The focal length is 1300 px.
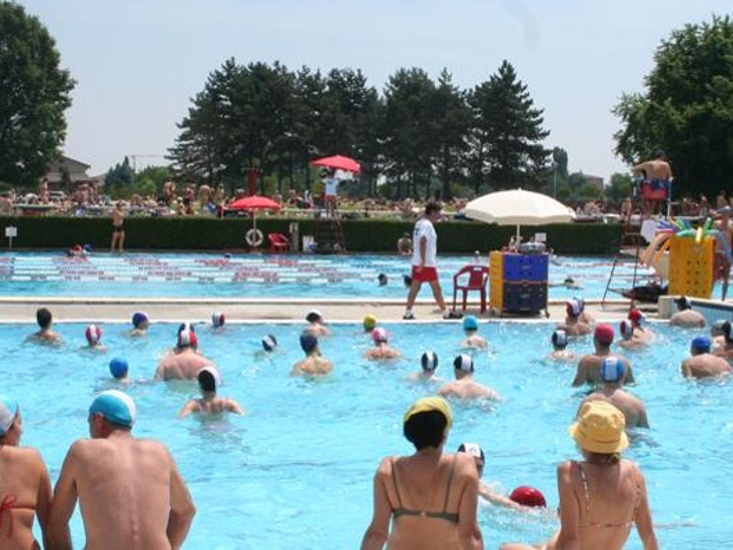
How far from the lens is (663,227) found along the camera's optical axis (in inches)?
803

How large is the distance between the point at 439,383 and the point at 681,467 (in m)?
3.34

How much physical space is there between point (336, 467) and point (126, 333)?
248 inches

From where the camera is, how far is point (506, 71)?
229 feet

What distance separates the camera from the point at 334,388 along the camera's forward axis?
12949 millimetres

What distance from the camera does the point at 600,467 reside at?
4.74 metres

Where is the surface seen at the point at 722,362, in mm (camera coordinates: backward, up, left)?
(-13171, -879, -3586)

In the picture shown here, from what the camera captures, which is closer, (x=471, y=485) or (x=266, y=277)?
(x=471, y=485)

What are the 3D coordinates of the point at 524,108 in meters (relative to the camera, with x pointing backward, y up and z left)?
(-70.92, 9.04, -8.59)

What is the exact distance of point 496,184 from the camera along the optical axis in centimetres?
7077

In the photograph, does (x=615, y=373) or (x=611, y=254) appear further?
(x=611, y=254)

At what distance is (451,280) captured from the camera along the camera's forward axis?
28133mm

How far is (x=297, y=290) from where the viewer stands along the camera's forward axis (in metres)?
24.3

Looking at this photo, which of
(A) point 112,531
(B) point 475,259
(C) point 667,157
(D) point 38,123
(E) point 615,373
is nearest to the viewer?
(A) point 112,531

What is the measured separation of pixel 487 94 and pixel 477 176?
15.0 ft

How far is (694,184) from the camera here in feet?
183

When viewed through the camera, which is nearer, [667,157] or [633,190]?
[633,190]

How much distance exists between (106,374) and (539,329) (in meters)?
5.93

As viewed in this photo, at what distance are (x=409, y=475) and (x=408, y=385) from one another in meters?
8.33

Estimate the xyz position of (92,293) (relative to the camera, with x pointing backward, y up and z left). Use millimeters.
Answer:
(-22804, -317, 4829)

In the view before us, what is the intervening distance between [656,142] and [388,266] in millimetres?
28364

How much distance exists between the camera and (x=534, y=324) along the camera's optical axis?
1690 centimetres

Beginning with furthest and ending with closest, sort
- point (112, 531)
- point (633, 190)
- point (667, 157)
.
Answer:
point (667, 157) → point (633, 190) → point (112, 531)
